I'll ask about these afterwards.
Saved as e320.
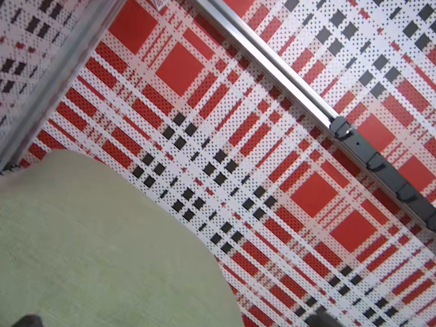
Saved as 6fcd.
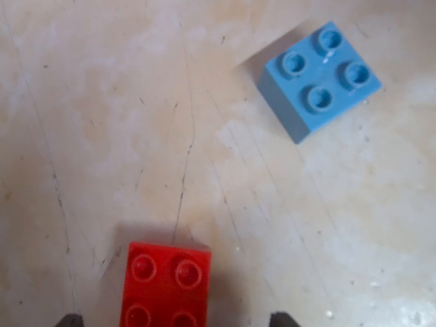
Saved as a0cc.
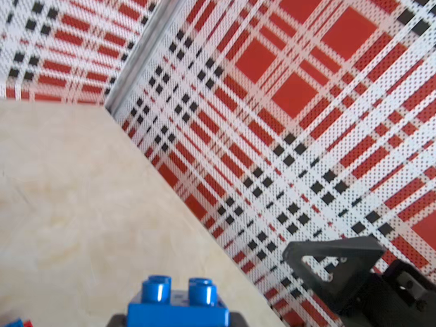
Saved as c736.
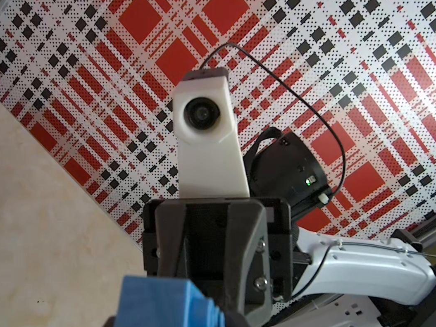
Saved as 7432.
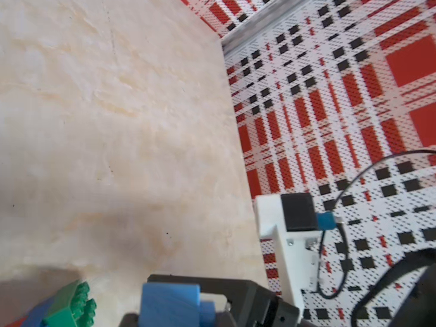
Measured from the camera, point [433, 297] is 17.1 cm away.
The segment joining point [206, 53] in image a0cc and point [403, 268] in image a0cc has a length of 58.8 cm.
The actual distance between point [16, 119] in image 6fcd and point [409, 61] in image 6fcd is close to 18.8 cm.
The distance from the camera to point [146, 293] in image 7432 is 8.9 cm.
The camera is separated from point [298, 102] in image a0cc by 64.0 cm.
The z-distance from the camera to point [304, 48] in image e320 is 55.0 cm.
